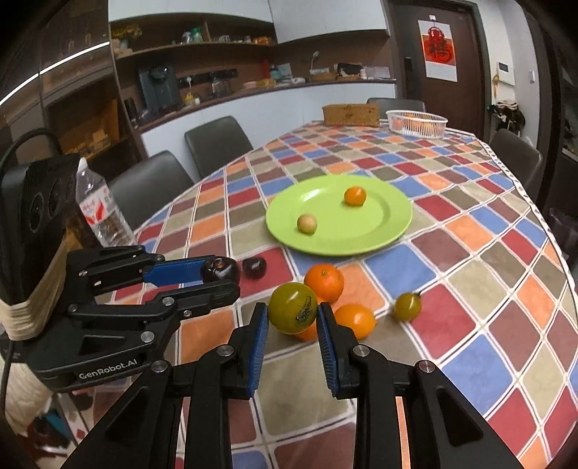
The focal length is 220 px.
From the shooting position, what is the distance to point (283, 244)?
30.4 cm

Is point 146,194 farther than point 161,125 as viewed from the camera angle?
No

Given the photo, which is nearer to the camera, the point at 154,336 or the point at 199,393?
the point at 199,393

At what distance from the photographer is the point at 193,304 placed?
4.43 inches

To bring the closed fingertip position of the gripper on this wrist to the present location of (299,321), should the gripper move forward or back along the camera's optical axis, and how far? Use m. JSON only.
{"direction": "back", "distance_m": 0.019}

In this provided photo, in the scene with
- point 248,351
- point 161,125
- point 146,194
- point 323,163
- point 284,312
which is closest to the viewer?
point 248,351

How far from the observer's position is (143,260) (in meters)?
0.133

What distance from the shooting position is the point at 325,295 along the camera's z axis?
0.665 feet

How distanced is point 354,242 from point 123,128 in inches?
46.94

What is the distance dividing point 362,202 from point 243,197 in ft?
0.798

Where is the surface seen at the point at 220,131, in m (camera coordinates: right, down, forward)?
(-0.392, -0.641, 1.056)

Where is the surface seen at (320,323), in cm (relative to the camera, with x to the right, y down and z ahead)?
(1.3, 3.5, 10.0)

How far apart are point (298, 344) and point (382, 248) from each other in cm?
15.8

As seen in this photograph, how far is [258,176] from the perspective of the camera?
521 millimetres

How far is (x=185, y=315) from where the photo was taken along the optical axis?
0.110m

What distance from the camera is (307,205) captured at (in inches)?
14.21

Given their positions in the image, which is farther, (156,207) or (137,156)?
(137,156)

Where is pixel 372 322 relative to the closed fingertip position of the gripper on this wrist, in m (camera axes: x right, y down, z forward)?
(0.066, 0.025, 0.042)

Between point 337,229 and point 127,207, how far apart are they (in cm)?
81.5

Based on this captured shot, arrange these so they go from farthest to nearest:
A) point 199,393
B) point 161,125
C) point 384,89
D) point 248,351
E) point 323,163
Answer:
point 384,89, point 161,125, point 323,163, point 248,351, point 199,393

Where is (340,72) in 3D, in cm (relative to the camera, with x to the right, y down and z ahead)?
(44.2, -160.6, 152.6)

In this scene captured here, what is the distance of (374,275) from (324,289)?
2.74 inches

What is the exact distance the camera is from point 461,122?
1.477m

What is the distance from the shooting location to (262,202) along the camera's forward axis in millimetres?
412

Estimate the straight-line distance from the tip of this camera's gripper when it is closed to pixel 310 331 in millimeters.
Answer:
56

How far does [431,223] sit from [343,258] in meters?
0.155

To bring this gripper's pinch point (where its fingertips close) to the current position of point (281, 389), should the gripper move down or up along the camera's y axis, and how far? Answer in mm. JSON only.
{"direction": "down", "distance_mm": 81}
